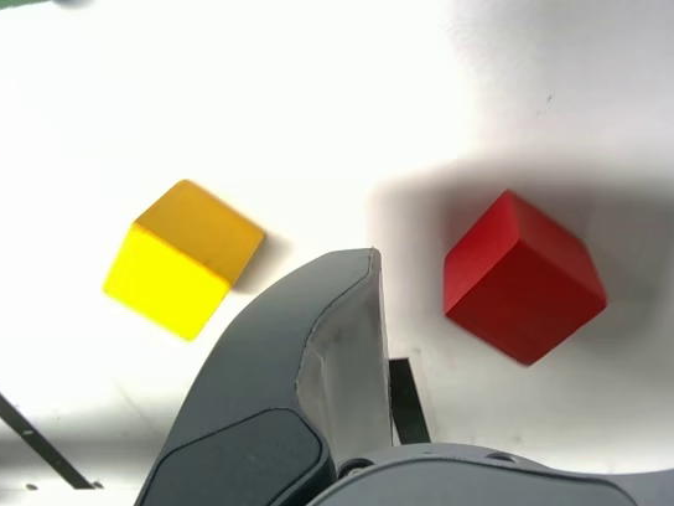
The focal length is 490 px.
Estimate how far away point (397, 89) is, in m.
0.166
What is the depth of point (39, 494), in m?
0.386
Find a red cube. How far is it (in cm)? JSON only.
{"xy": [523, 274], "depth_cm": 15.7}
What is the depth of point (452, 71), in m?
0.160
